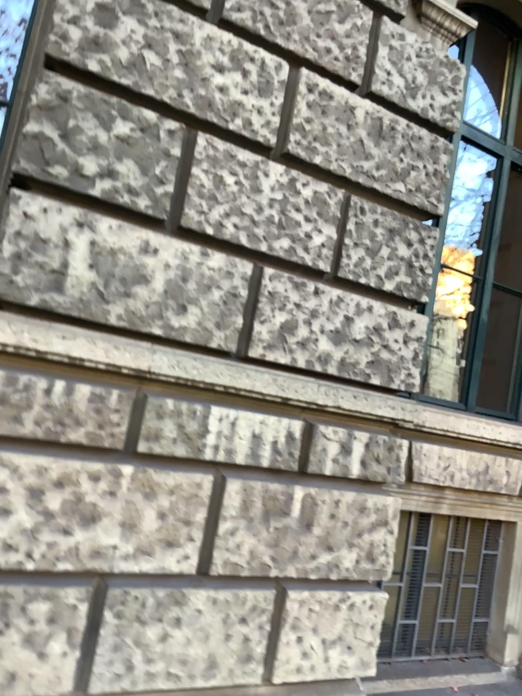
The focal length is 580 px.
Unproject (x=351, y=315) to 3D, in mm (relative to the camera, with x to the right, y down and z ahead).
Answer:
(476, -132, 3053)

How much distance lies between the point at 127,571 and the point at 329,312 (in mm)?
1540

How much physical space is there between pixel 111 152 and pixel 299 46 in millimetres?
1167

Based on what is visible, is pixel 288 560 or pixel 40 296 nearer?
pixel 40 296

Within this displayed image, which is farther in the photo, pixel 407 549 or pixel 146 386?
pixel 407 549

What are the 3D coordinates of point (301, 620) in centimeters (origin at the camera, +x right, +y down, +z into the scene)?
(21, 139, 289)

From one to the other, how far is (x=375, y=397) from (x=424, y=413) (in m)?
0.45

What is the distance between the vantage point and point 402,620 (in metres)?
3.82

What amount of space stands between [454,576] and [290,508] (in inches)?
74.0

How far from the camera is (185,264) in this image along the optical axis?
8.63 ft

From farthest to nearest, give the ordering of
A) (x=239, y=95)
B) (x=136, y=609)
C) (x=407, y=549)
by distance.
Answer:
1. (x=407, y=549)
2. (x=239, y=95)
3. (x=136, y=609)

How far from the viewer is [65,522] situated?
2.37 m

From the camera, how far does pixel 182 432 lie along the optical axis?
2621 millimetres

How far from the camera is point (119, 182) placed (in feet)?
8.21

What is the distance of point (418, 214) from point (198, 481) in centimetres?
191

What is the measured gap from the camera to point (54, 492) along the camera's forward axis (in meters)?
2.35

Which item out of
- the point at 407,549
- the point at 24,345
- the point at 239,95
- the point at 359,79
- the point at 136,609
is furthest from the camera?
the point at 407,549

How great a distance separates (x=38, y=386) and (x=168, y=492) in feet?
2.42

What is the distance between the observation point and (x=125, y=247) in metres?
2.49

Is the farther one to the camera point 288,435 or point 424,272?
point 424,272

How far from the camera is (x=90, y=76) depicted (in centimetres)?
245

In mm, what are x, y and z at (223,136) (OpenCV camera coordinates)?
(-175, -963, 2740)

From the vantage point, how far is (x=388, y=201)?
3195 mm
